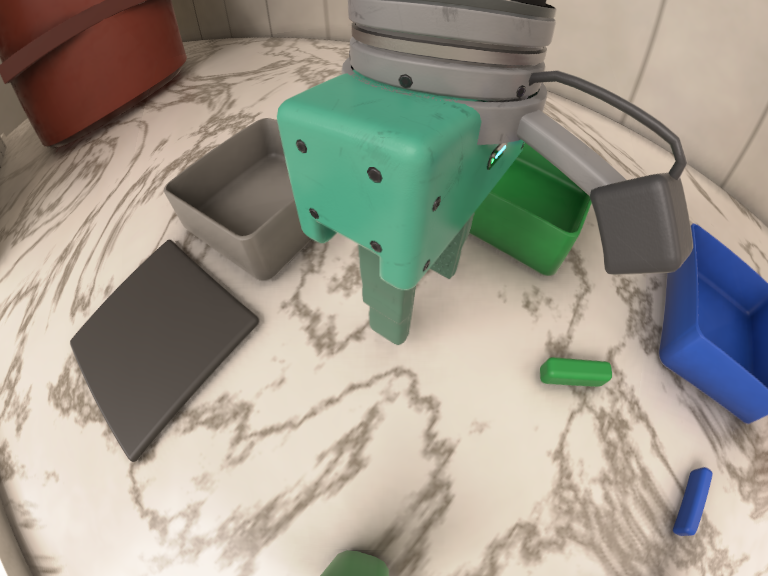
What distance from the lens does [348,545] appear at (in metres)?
0.142

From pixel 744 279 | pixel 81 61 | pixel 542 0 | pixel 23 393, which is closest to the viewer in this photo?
pixel 542 0

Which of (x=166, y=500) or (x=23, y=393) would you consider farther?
(x=23, y=393)

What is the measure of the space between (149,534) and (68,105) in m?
0.736

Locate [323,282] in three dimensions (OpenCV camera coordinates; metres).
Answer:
(-0.044, -0.004, 0.240)

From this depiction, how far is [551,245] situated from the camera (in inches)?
8.41

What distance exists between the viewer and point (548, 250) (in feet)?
0.716

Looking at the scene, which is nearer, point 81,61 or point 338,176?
point 338,176

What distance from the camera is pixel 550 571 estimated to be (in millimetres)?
125

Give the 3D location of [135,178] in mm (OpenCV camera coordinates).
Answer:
(-326, -144, 338)

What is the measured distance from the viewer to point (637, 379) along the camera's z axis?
0.189 meters

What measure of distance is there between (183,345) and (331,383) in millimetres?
109

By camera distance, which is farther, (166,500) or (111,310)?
(111,310)

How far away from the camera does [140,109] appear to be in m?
0.493

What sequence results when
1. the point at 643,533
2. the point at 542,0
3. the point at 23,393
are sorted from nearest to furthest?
1. the point at 542,0
2. the point at 643,533
3. the point at 23,393

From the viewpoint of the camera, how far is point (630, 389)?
18.5 cm

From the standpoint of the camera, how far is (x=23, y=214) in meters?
0.333

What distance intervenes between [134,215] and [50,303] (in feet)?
0.461

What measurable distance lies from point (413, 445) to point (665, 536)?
196 millimetres

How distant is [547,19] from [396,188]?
66 mm

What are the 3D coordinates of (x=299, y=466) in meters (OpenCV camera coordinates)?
(-0.048, 0.102, 0.168)

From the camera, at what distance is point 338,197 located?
8.7 cm

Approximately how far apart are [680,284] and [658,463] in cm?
14.6
